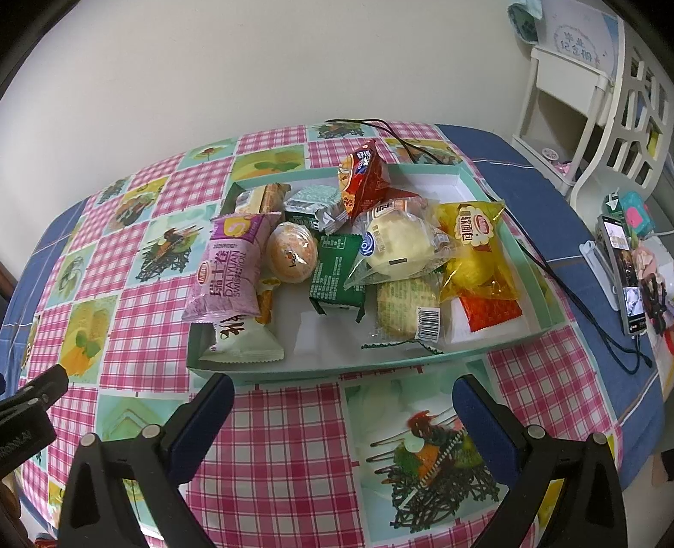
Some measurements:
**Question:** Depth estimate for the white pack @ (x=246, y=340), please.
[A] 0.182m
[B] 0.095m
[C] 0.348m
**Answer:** A

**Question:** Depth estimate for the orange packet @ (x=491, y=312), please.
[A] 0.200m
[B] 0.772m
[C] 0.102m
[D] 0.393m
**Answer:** A

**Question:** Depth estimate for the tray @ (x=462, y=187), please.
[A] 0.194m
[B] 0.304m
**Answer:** B

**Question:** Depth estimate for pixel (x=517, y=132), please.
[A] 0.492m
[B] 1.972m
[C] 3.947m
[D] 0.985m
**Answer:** A

